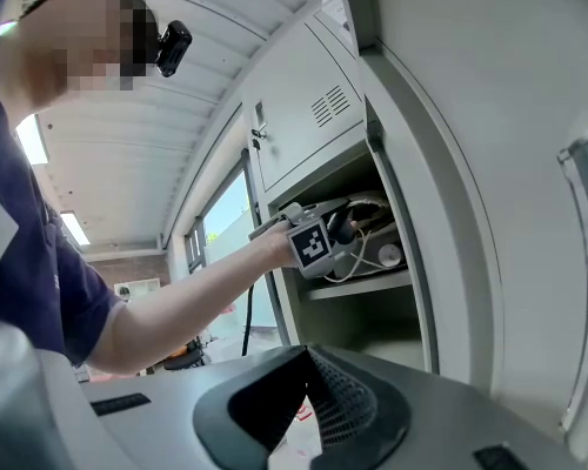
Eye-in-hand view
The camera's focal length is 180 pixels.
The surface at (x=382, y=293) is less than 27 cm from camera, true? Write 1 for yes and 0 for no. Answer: 0
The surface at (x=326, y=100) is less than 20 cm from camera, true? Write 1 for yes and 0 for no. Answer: 0
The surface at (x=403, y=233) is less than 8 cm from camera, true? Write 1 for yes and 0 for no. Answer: 0
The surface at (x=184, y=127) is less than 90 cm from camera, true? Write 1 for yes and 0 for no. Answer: 0
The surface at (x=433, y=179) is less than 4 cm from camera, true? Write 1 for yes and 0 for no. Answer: 0
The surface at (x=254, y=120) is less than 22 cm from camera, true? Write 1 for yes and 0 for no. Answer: 0
